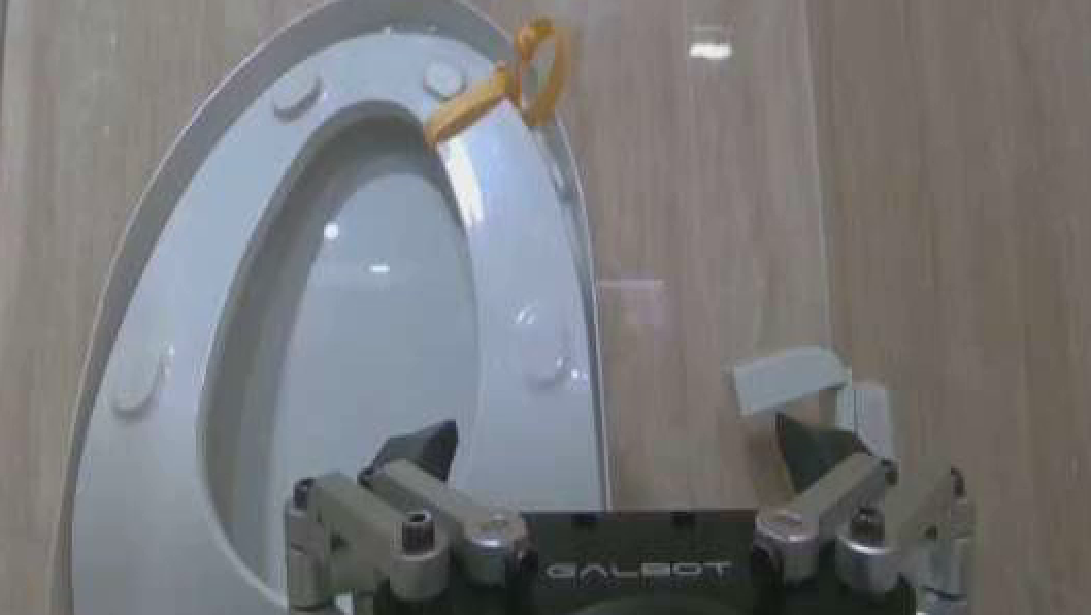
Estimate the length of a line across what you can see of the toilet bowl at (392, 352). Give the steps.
Physical size ≈ 37.6 cm
Edges: (88, 357), (593, 350)
Apparent size = √((593 - 88)² + (357 - 350)²) = 505 px
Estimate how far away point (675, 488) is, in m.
0.776
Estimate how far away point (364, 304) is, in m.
0.564
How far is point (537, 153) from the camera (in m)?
0.541
